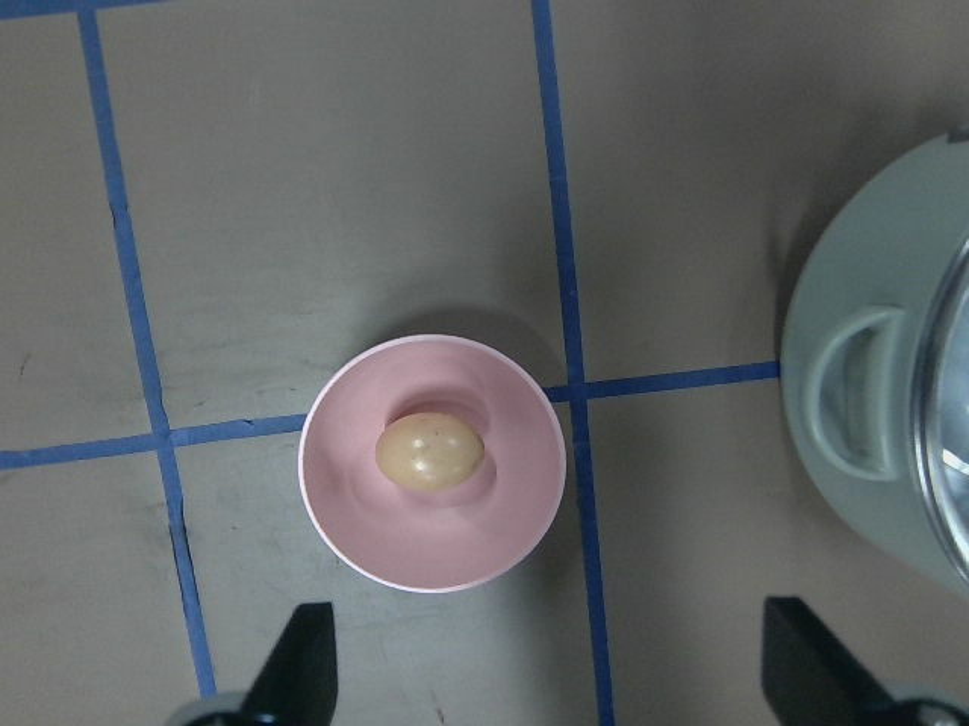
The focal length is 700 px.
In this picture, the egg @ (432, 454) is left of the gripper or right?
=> Horizontally, the egg @ (432, 454) is offset from the gripper to the left.
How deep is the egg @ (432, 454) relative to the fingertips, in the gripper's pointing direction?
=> The approach depth from the fingertips to the egg @ (432, 454) is about 20.0 cm.
